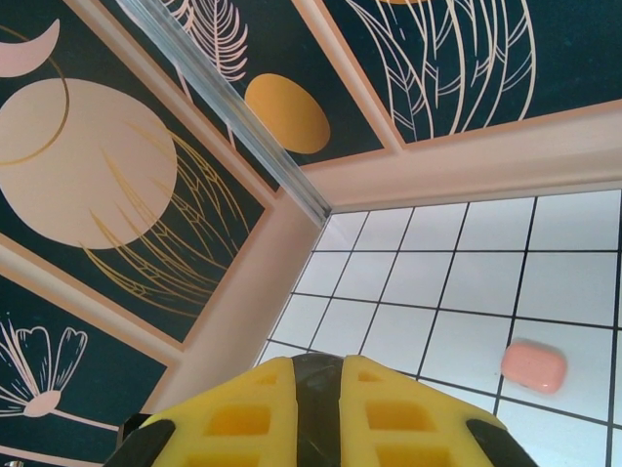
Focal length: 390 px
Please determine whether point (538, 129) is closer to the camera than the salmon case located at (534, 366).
no
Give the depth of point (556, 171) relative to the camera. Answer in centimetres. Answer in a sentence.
The z-distance from the camera to point (556, 171) is 55.3 centimetres.
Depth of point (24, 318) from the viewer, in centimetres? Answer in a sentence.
Point (24, 318) sits 50.9 centimetres from the camera.
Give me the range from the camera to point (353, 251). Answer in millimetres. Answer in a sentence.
The z-distance from the camera to point (353, 251) is 724 millimetres.
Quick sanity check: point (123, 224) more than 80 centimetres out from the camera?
no
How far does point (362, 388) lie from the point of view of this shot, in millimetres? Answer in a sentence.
Point (362, 388) lies at roughly 73 millimetres from the camera.
